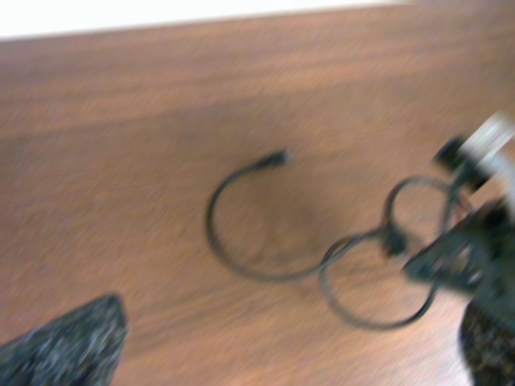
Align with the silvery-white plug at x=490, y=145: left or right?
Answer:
From what I can see, right.
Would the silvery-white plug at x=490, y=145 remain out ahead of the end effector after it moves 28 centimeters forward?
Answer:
Nope.
